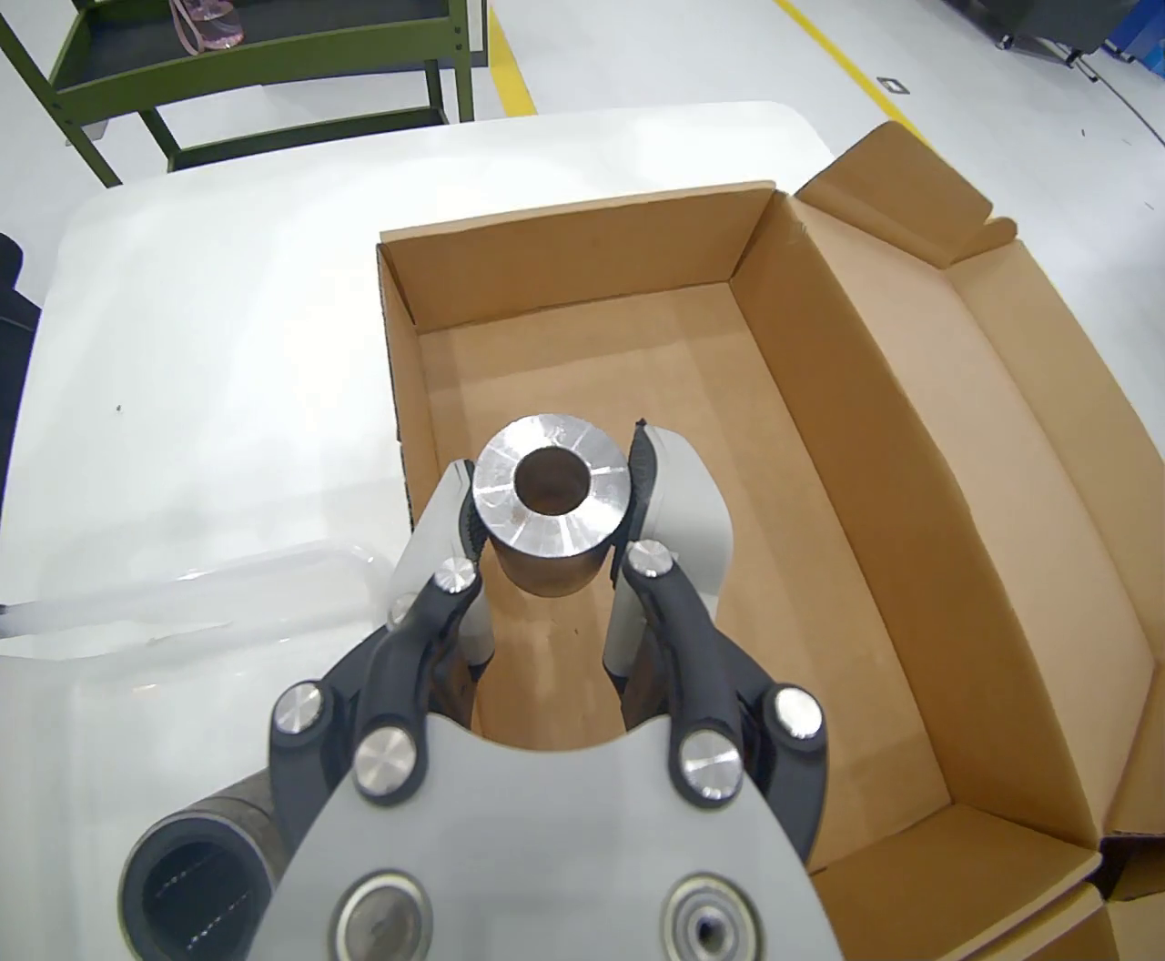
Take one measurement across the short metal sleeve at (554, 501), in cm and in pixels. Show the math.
Physical span ≈ 3.8 cm
Edges: (488, 532), (628, 468)
Span in pixels = √((628 − 488)² + (532 − 468)²) = 154 px
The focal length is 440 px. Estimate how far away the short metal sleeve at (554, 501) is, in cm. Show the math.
Distance = focal length × physical span ÷ span in pixels = 440 × 3.8 ÷ 154 = 10.9 cm
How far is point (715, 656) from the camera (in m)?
0.071
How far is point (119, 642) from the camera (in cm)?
18.6
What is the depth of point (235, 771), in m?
0.174
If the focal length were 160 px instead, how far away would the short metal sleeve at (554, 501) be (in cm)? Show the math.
Distance = focal length × physical span ÷ span in pixels = 160 × 3.8 ÷ 154 = 3.9 cm
